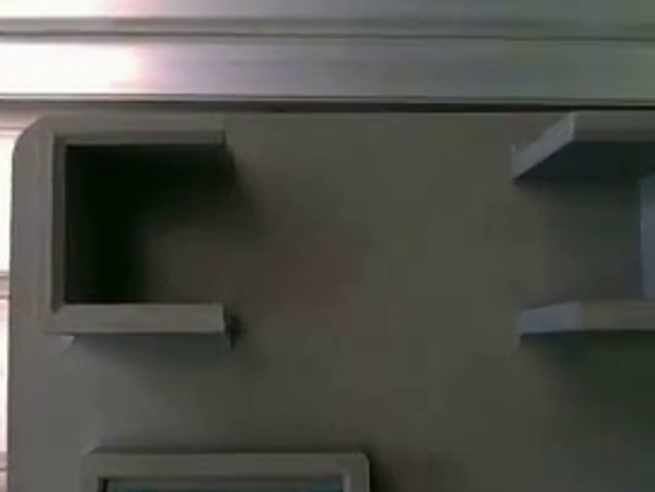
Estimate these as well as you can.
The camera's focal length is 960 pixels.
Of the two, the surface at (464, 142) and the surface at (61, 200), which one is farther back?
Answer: the surface at (464, 142)
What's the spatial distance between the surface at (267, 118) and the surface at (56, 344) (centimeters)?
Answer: 6.6 cm
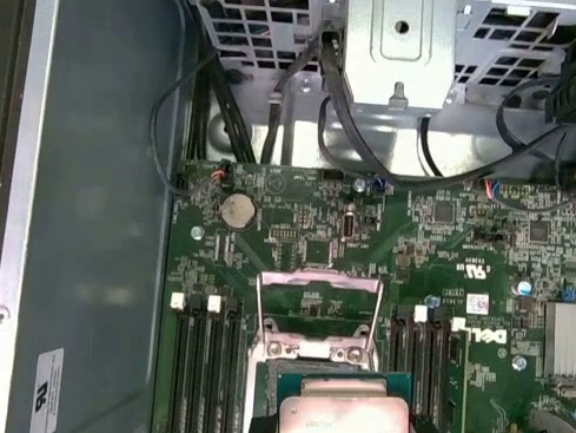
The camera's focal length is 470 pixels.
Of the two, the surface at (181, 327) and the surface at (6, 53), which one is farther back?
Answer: the surface at (181, 327)
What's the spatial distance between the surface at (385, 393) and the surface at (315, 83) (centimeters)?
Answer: 21.2 cm
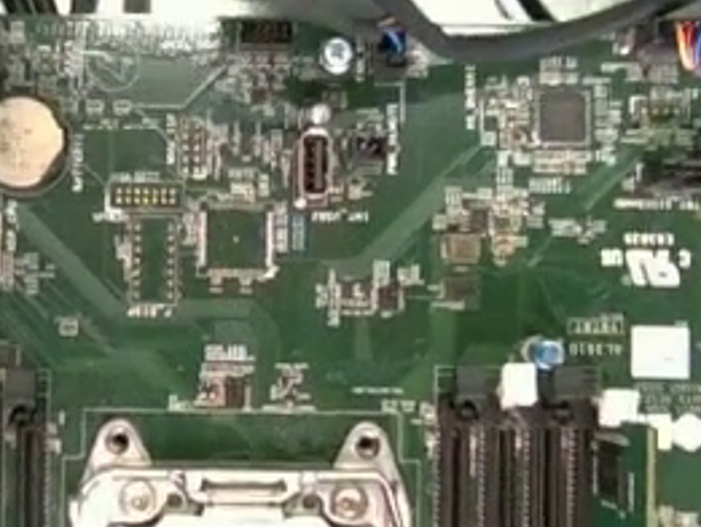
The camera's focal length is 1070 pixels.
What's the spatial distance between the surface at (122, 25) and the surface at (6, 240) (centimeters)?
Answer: 5.5 cm
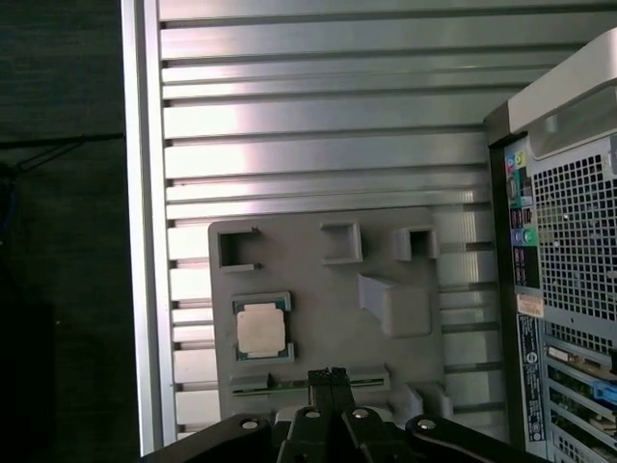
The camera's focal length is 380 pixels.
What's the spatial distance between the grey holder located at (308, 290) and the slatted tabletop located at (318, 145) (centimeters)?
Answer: 14.3 cm
